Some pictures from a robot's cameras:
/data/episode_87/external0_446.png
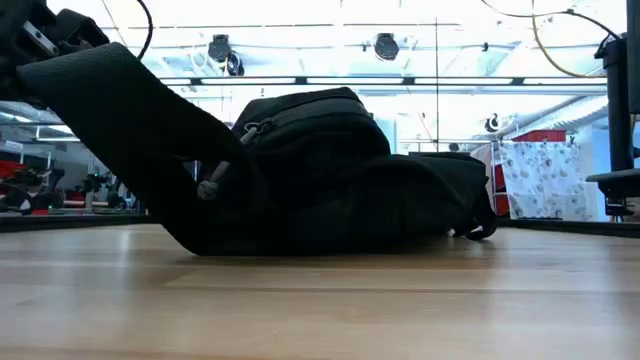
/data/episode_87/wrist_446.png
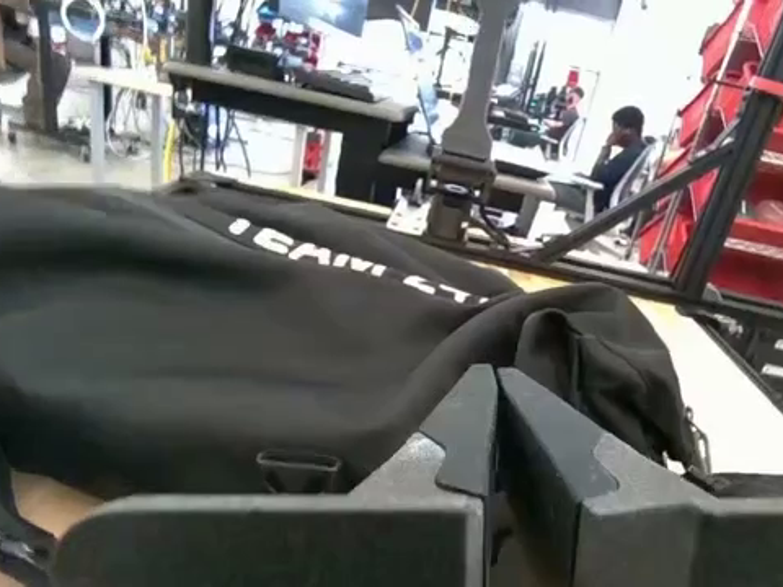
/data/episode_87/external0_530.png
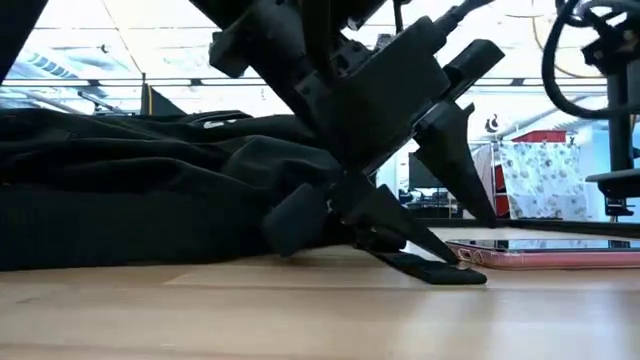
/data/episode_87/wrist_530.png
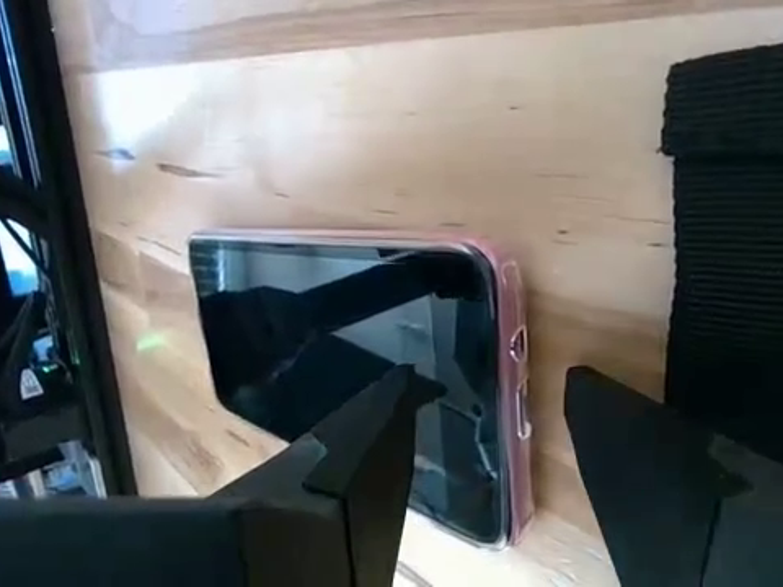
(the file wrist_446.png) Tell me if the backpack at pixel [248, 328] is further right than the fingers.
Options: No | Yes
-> No
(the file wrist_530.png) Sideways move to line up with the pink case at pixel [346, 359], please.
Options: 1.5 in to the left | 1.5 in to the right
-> 1.5 in to the left
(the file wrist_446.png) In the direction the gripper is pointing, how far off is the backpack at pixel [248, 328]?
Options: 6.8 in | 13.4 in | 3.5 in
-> 6.8 in
